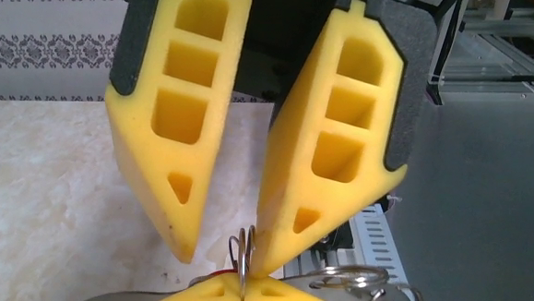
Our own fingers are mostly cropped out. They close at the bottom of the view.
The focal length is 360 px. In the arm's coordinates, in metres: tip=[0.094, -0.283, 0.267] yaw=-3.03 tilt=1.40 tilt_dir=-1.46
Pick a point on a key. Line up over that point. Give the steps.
Key: at (217, 278)
Where the gripper would land: (242, 292)
Gap right in the image: about -0.006 m
Gap up in the image: about -0.002 m
Image right, in the arm's axes = (cos(yaw), sin(yaw)) = (cos(-3.03), sin(-3.03)) = (-0.994, -0.111)
Image up, in the arm's axes = (-sin(yaw), cos(yaw)) = (0.111, -0.994)
Move = gap right * image right + gap up * image up = -0.006 * (-0.994, -0.111) + (-0.002) * (0.111, -0.994) = (0.006, 0.003) m
Target = tip + move = (0.094, -0.283) + (0.006, 0.003) = (0.100, -0.280) m
Distance to move = sqrt(0.006^2 + 0.003^2) = 0.007 m
Lined up before moving (within 0.02 m)? 0.007 < 0.02, so yes
